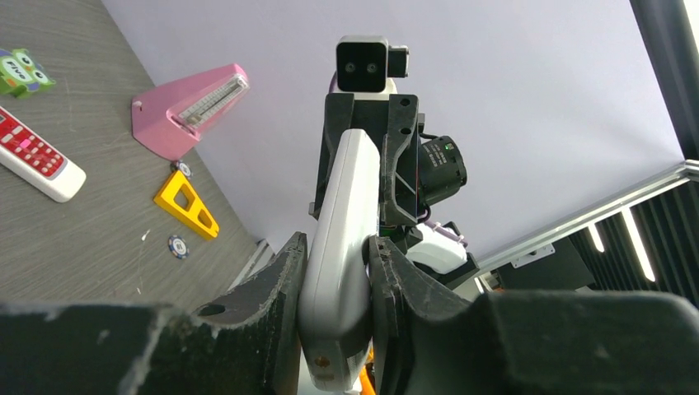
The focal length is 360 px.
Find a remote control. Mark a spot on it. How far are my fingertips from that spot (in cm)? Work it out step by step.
Where the fingertips would meet: at (341, 242), depth: about 14.9 cm
Remote control: at (30, 156), depth: about 37.8 cm
Ahead = object depth - fingertip depth = 37.8 - 14.9 = 22.9 cm
Right of the fingertips: about -33.9 cm
Down from the fingertips: about -6.3 cm
Distance = sqrt(ahead^2 + right^2 + down^2) = sqrt(22.9^2 + (-33.9)^2 + (-6.3)^2) = 41.4 cm
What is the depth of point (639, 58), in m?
0.73
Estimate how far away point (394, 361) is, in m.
0.07
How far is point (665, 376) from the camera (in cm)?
3.1
